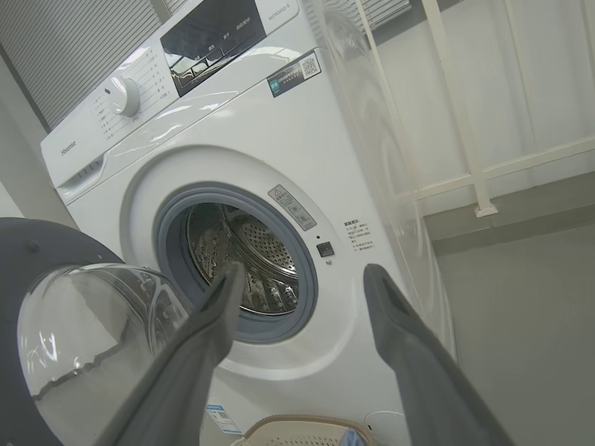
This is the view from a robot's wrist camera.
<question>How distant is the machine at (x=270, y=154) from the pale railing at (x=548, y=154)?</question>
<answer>I'd say 116.2 cm.</answer>
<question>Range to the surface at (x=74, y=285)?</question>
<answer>It's about 38.2 cm away.</answer>
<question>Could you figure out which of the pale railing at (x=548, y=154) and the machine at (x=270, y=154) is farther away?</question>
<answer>It's the pale railing.</answer>
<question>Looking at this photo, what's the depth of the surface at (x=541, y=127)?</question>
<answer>Estimated at 109.0 cm.</answer>
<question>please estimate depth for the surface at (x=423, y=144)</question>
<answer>Roughly 126.5 cm from the viewpoint.</answer>
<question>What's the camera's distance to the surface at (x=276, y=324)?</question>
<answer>I'd estimate 58.1 cm.</answer>
